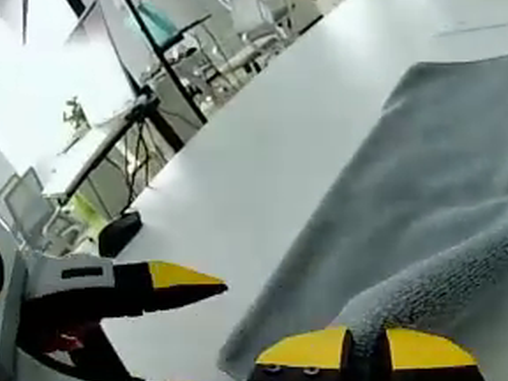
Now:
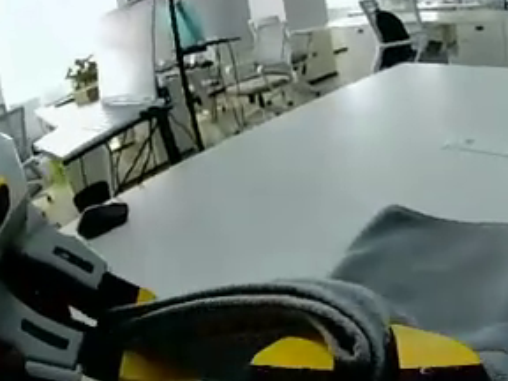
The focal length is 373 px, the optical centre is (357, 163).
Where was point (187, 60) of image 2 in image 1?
[170, 56]
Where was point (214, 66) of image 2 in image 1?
[198, 51]
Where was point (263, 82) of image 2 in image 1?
[252, 48]
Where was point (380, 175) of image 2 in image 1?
[376, 86]
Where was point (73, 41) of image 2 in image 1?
[58, 86]
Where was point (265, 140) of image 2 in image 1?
[256, 96]
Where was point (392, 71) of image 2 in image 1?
out of view
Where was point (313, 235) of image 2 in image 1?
[319, 171]
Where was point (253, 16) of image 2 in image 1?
out of view
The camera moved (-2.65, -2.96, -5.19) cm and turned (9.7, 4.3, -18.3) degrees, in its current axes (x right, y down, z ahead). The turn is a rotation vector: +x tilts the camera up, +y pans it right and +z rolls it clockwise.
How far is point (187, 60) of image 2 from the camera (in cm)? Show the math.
In image 1: (170, 56)
Lens distortion: too large to triangulate
Estimated depth ≈ 235.9 cm
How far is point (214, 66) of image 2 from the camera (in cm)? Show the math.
In image 1: (198, 51)
Lens distortion: too large to triangulate
Estimated depth ≈ 241.5 cm
